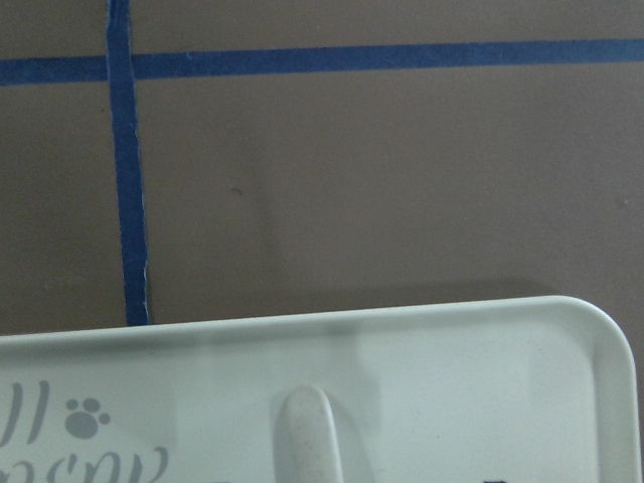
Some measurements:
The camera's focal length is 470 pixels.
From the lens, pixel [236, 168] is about 18 centimetres away.
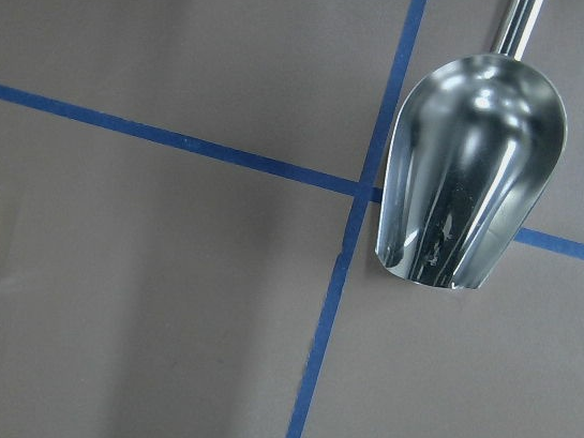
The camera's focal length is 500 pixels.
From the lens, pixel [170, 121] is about 34 centimetres away.
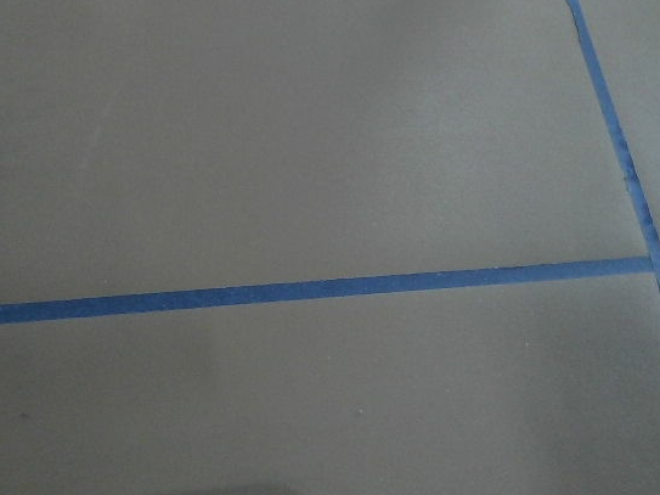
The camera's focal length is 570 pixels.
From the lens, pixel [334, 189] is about 33 centimetres away.
